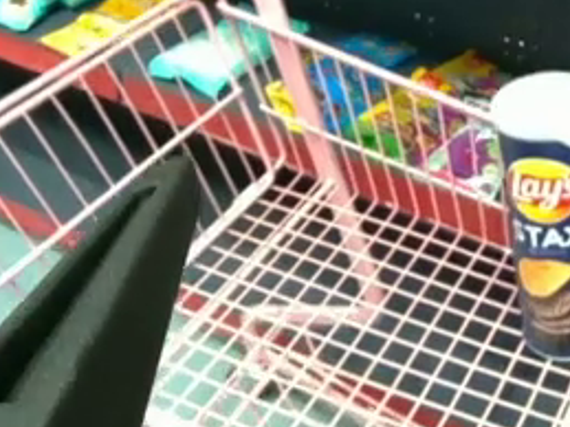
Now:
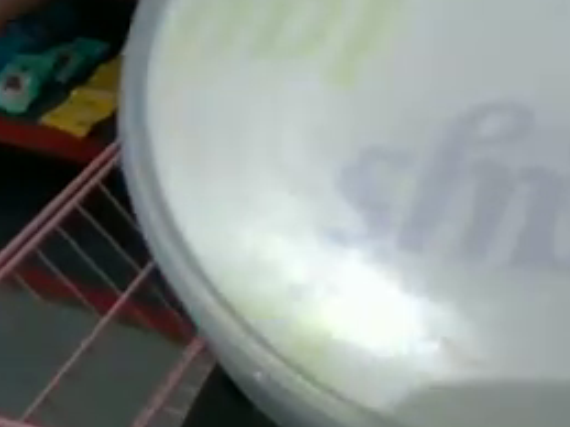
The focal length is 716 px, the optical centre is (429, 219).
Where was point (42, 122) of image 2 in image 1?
[42, 41]
